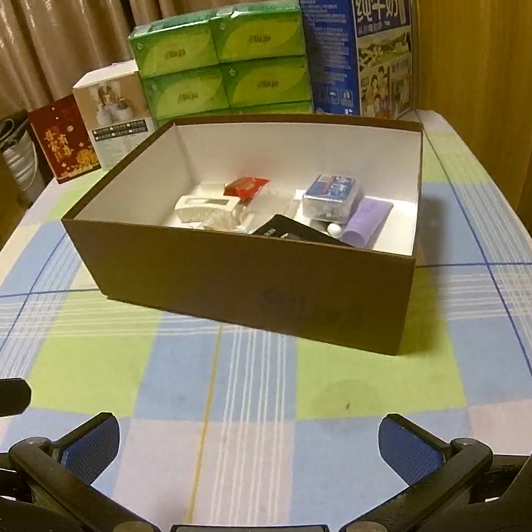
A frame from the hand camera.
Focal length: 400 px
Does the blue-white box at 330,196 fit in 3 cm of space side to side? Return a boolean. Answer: False
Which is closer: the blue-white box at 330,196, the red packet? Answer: The blue-white box
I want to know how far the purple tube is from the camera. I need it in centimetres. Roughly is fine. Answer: 42 cm
